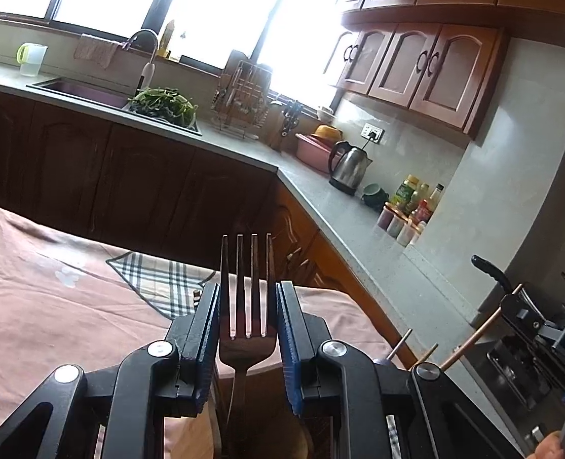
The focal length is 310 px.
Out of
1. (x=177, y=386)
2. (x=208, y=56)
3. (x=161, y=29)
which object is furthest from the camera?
(x=208, y=56)

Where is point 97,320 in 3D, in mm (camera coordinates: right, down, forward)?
(-235, 123, 340)

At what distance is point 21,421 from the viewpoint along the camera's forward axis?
4.2 centimetres

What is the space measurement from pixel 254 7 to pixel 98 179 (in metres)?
1.42

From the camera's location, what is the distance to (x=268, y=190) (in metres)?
1.37

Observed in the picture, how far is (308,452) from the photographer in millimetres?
185

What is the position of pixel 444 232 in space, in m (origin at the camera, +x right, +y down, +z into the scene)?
(0.534, 0.016, 0.933)

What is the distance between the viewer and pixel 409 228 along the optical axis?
111.0 cm

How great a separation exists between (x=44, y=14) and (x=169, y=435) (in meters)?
2.17

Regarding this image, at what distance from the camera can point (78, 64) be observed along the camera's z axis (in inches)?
48.70

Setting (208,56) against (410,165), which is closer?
(410,165)

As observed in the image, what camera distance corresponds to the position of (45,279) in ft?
1.11

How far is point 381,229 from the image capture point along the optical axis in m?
1.21

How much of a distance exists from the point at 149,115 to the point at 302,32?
1.22 metres

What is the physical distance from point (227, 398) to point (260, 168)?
118.5cm

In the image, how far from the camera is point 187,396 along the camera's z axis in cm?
6.8

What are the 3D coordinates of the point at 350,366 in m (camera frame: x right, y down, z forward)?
(0.019, 0.036, 0.077)

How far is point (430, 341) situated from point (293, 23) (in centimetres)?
195.6

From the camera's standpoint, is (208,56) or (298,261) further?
(208,56)

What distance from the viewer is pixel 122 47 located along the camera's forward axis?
127.4 centimetres

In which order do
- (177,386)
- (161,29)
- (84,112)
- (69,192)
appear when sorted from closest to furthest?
(177,386) < (84,112) < (69,192) < (161,29)

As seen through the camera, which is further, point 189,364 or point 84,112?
point 84,112

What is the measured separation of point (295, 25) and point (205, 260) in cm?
157.8
